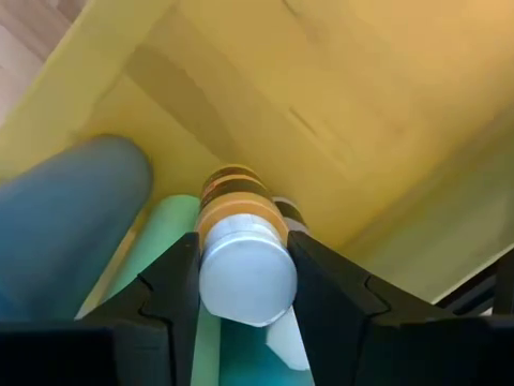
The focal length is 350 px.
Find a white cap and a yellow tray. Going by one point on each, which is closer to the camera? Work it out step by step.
White cap: pixel (246, 268), depth ≈ 9.3 cm
Yellow tray: pixel (361, 95), depth ≈ 18.8 cm
Compare the depths: 9.3 < 18.8
Closer: white cap
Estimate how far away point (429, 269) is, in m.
0.165
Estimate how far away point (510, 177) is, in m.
0.163
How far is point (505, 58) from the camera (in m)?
0.178
